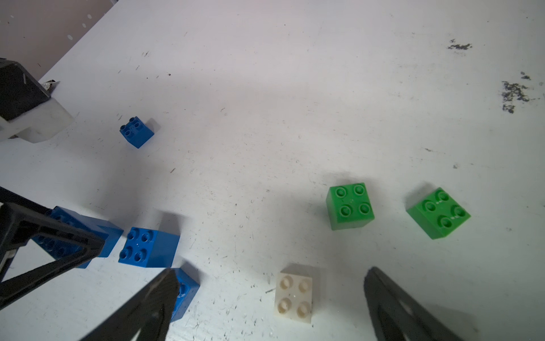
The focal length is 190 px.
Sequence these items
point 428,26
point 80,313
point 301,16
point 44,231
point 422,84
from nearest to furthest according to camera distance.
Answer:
1. point 44,231
2. point 80,313
3. point 422,84
4. point 428,26
5. point 301,16

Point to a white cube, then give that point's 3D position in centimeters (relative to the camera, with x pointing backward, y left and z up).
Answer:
(294, 293), at (-16.5, -2.0, -10.1)

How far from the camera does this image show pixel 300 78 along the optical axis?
0.974ft

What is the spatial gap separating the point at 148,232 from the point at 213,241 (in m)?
0.065

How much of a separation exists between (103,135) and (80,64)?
23.9cm

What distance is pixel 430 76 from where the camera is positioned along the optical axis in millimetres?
261

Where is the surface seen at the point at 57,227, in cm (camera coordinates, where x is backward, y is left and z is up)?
(-14.2, 15.8, -4.1)

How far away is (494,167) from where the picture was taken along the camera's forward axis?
0.658 feet

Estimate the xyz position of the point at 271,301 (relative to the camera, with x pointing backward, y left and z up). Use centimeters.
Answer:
(-18.3, 0.0, -11.9)

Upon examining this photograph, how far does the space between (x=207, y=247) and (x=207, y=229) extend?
1.8cm

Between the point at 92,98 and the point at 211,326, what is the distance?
0.426 metres

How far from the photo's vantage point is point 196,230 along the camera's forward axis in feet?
0.735

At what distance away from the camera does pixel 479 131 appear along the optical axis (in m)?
0.219

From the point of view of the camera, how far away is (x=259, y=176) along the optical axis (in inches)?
9.44

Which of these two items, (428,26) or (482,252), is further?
(428,26)

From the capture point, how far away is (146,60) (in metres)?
0.384

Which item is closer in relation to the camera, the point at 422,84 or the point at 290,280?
the point at 290,280

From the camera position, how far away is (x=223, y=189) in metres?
0.240
